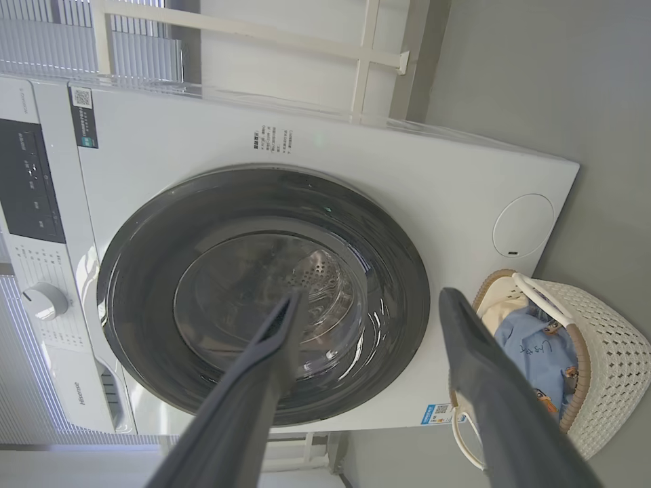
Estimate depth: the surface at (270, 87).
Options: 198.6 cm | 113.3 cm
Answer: 113.3 cm
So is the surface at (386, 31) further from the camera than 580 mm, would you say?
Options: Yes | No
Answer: Yes
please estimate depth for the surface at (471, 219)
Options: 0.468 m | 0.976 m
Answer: 0.468 m
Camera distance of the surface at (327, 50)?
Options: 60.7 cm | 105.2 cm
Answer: 105.2 cm
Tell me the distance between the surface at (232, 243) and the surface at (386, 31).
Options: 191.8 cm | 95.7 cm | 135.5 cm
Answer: 95.7 cm
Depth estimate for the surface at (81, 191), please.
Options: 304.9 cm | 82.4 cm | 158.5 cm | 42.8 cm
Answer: 42.8 cm
